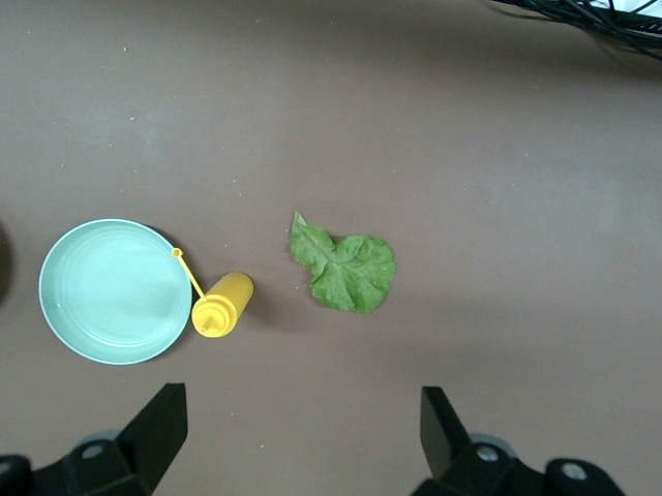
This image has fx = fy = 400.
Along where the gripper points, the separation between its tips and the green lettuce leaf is 39.9 cm.
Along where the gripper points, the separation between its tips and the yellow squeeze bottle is 24.7 cm.
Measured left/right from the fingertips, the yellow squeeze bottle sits 10.4 cm to the left.
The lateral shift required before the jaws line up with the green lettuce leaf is 4.2 cm to the right.
